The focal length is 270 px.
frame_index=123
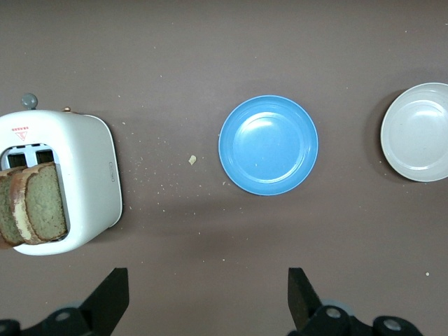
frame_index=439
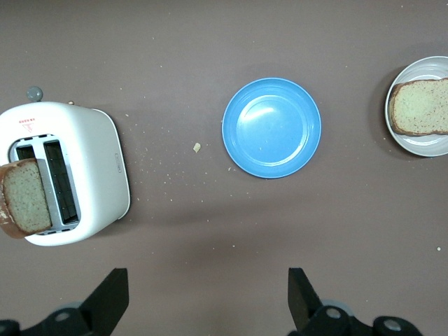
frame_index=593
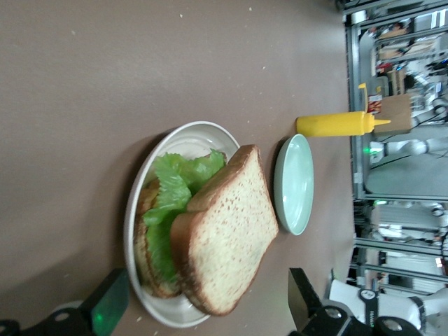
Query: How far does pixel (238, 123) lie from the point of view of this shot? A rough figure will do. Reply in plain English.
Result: 392mm or so.
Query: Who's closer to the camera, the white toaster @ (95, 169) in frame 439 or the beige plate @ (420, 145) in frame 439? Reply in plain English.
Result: I'd say the white toaster.
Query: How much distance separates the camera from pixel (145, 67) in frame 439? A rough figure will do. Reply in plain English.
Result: That's 547mm.
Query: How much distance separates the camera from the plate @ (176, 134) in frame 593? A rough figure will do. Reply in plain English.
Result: Around 258mm.
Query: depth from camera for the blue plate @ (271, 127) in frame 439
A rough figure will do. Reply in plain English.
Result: Looks like 555mm.
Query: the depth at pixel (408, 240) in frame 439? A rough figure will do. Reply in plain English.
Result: Its depth is about 593mm.
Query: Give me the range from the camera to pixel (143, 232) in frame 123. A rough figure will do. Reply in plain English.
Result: Close to 578mm.
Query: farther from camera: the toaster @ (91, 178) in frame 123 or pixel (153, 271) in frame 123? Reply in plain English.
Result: Pixel (153, 271) in frame 123, I'd say.
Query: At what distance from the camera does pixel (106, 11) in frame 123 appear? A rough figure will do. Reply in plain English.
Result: I'd estimate 528mm.
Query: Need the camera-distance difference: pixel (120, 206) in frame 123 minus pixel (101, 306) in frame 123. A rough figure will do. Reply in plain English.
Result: Around 430mm deeper.
